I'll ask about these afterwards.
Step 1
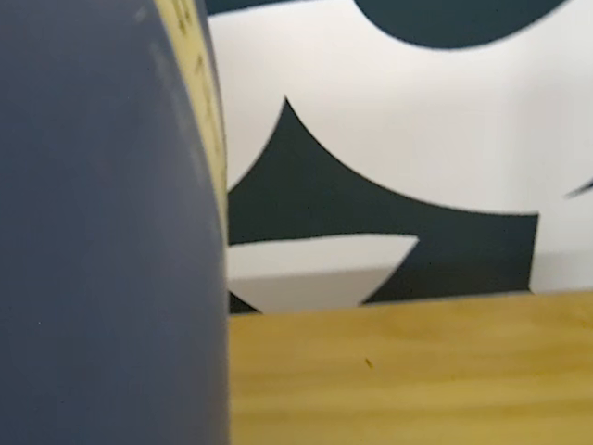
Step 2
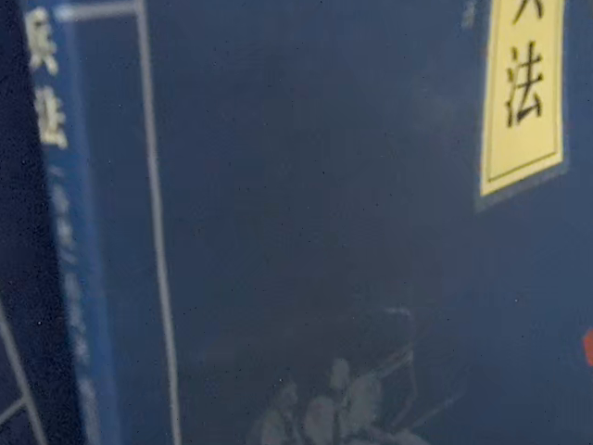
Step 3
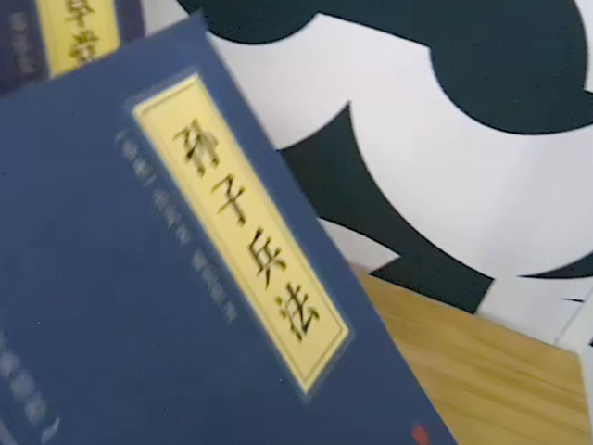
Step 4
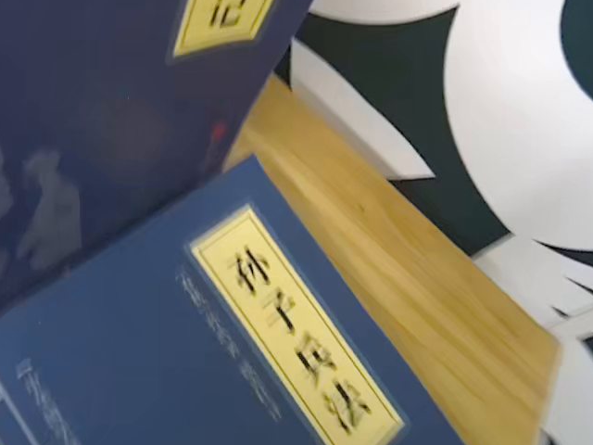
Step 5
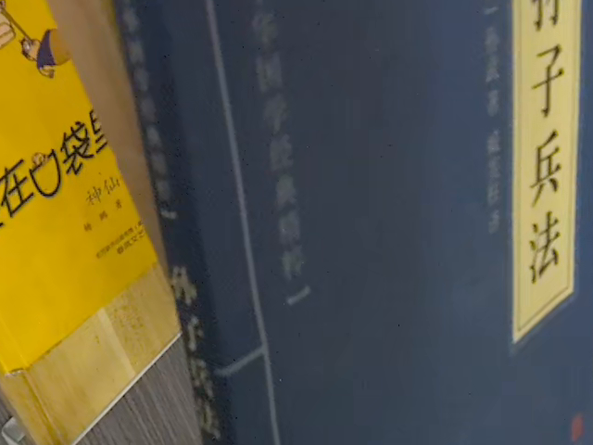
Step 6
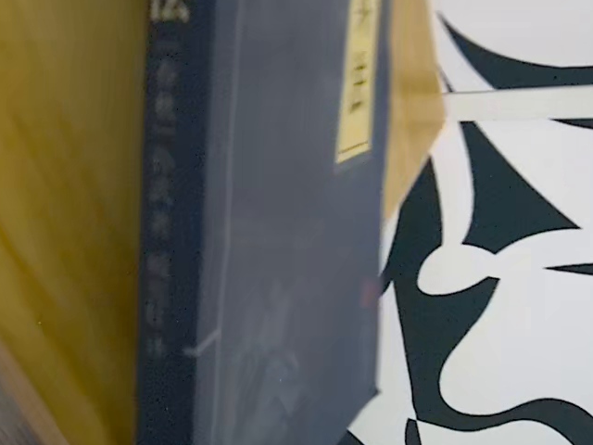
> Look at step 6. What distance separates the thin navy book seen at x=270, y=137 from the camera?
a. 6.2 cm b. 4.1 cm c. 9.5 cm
c
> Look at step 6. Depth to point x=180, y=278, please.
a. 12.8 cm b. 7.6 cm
b
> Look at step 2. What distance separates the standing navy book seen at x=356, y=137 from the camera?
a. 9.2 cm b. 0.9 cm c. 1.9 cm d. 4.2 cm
a
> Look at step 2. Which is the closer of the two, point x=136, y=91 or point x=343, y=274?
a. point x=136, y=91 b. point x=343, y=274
a
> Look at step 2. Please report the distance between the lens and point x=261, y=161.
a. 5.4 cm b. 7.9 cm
b
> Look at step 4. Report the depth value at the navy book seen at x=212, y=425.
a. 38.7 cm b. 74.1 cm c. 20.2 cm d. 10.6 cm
c
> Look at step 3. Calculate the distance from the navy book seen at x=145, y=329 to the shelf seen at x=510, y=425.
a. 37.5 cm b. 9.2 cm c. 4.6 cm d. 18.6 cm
d
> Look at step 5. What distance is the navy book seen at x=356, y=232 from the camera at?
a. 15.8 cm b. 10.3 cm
b
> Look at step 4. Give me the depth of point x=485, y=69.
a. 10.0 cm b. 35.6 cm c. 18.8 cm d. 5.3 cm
b
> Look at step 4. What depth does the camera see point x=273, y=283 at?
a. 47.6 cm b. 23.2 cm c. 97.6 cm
b
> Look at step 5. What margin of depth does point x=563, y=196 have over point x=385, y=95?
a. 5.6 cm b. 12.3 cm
a
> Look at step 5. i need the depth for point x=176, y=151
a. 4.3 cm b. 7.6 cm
b
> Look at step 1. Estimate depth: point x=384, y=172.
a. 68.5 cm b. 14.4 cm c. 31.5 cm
c
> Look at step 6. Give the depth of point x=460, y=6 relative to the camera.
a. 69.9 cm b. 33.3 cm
b
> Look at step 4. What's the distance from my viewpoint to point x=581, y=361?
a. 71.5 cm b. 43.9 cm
b
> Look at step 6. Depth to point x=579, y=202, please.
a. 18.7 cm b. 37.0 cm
b
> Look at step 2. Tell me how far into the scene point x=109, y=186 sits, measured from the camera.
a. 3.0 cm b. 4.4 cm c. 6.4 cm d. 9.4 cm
c
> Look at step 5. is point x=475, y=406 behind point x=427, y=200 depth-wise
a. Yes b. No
a
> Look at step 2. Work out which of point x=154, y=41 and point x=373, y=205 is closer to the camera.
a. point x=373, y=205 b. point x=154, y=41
b
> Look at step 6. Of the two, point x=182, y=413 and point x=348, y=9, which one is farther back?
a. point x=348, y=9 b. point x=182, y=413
a
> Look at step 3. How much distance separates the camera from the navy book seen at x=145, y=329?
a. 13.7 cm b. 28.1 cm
a
